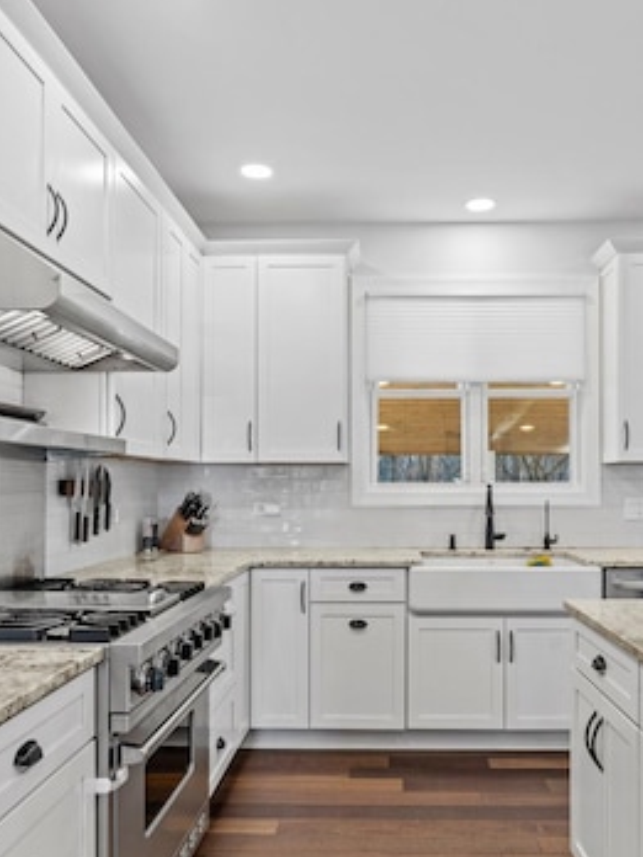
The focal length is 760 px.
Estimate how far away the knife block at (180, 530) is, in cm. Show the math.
Edge pixels: (160, 533), (207, 533)
Actual span ≈ 24.4 cm
Apparent span = 207 − 160 = 47 px
Distance from the camera = focal length × actual span / apparent span = 760 × 24.4 / 47 = 394.6 cm
